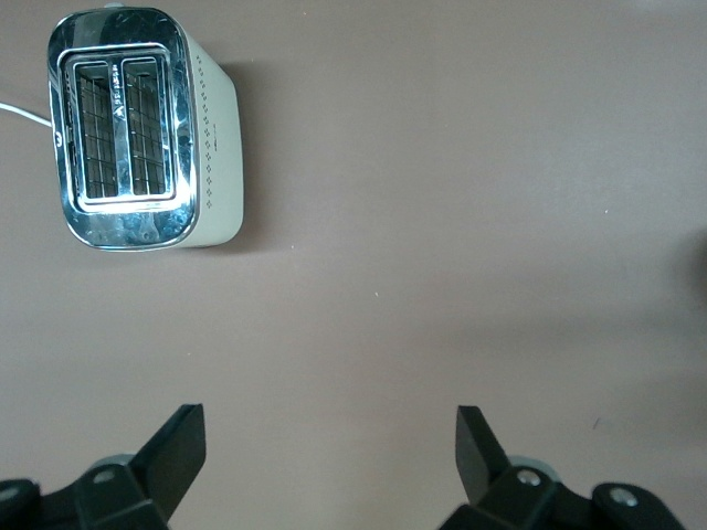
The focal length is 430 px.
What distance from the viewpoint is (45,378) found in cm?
65.4

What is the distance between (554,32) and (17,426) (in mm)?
985

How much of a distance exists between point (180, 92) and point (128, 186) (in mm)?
118

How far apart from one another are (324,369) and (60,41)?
510 mm

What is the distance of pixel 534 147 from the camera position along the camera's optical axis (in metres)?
0.595

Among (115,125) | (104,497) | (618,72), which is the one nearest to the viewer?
(104,497)

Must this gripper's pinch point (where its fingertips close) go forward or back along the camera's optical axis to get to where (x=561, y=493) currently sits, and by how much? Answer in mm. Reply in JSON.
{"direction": "back", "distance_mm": 59}

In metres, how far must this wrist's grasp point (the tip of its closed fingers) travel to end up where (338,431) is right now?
0.507

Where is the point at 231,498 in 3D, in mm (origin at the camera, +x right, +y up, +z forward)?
(-193, -353, 655)

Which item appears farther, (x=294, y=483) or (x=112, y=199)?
(x=294, y=483)

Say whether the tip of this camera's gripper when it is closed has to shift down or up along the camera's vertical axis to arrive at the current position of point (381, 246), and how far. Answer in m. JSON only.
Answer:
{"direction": "up", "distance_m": 0.095}

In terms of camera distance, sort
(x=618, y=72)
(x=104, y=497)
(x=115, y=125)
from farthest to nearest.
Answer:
(x=618, y=72), (x=115, y=125), (x=104, y=497)

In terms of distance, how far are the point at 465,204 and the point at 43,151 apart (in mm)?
623

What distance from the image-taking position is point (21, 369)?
25.77 inches

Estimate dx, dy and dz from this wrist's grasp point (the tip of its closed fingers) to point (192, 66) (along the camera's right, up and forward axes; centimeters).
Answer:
(-17.0, 28.5, 30.2)

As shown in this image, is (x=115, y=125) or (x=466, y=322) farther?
(x=466, y=322)

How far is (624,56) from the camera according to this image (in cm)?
58.0

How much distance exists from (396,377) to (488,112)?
15.72 inches

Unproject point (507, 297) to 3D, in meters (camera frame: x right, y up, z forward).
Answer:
(0.215, -0.040, 0.612)

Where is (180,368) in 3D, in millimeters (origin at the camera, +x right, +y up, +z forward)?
(-266, -149, 643)

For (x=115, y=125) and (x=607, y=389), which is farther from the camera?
(x=607, y=389)

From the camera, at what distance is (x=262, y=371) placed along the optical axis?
2.090 feet

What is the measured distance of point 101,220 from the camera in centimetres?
47.0

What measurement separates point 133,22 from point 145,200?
7.39 inches

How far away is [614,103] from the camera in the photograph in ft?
1.920

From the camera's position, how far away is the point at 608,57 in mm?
581

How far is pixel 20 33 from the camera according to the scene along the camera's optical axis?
24.22 inches
